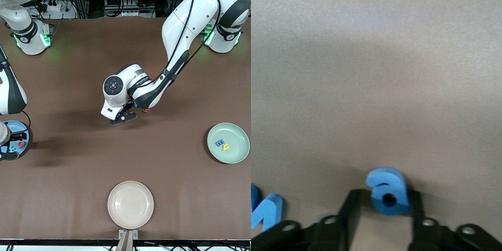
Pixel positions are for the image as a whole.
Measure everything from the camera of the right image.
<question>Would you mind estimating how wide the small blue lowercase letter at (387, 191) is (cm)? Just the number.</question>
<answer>2.4</answer>
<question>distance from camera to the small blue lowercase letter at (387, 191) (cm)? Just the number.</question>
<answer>14.5</answer>
